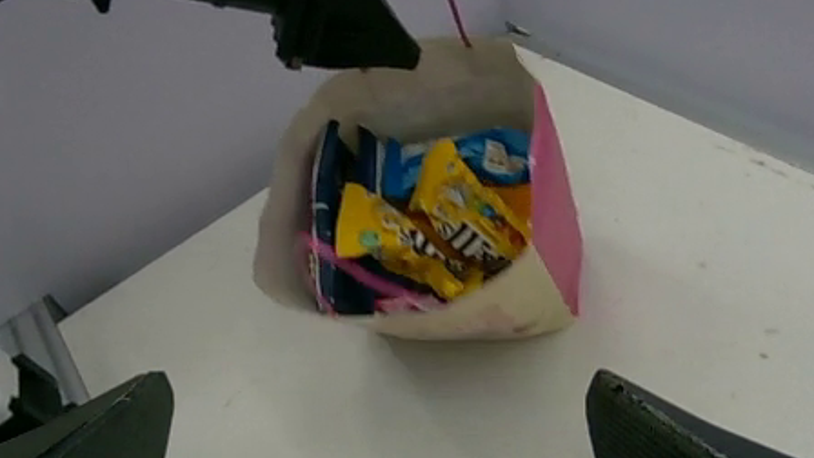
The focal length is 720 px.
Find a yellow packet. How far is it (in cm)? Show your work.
Location: (469, 215)
Opposite edges: (438, 235), (488, 189)
Size in pixels = √((488 - 438)² + (235 - 189)²) = 68 px
True size ≈ 5.5 cm
Depth = focal length · true size / size in pixels = 720 · 5.5 / 68 = 58.2 cm
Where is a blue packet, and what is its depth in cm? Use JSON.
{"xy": [389, 166], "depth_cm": 60.5}
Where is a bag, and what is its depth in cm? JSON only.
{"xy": [466, 91], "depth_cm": 56.9}
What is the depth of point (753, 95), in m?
0.742
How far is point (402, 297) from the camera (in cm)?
57.7
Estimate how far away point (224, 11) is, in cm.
80.5
